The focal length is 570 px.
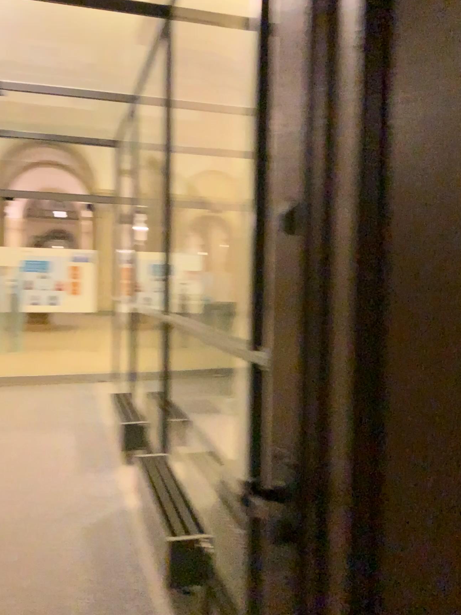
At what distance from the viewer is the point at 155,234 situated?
12.7ft

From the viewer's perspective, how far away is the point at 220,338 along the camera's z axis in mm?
2354

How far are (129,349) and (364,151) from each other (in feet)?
11.6

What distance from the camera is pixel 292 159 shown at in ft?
2.89

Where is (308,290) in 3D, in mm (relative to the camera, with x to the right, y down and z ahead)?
(116, -25, 847)

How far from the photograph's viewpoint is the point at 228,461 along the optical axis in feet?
10.5

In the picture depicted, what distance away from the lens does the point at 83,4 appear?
3.61m

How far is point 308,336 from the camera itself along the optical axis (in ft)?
2.80

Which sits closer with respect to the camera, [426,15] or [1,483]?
[426,15]

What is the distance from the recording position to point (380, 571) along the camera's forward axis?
0.69m

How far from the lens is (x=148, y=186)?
3.93m

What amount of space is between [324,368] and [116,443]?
3.93 meters

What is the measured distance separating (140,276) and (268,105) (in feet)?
10.4

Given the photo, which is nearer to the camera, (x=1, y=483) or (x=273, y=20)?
(x=273, y=20)

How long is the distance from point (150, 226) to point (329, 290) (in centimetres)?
325

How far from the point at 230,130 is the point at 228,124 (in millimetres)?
40

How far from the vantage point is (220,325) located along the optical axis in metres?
2.49

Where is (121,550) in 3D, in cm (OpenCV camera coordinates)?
(-55, 122, 290)

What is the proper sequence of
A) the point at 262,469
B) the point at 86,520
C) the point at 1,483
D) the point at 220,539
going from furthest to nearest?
the point at 1,483 > the point at 86,520 > the point at 220,539 > the point at 262,469

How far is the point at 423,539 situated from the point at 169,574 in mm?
2191

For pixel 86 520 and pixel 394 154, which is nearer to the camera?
pixel 394 154

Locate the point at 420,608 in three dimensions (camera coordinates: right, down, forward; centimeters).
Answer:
(21, 33, 63)

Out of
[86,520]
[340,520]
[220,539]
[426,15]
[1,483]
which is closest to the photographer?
[426,15]
